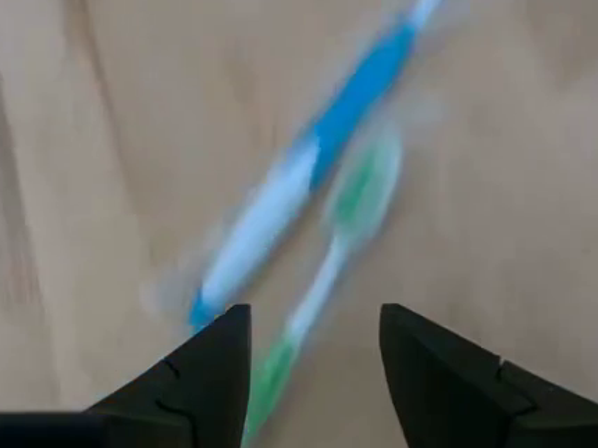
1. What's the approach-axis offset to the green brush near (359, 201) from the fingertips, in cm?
I'd say 4.4 centimetres.
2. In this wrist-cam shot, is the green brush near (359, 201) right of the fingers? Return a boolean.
True
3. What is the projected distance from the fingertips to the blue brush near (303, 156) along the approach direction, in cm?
I'd say 5.6 centimetres.
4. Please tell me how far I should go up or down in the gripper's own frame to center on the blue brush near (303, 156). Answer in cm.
It's 3.0 centimetres up in the gripper's frame.
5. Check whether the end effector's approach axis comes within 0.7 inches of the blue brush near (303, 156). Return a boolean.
False
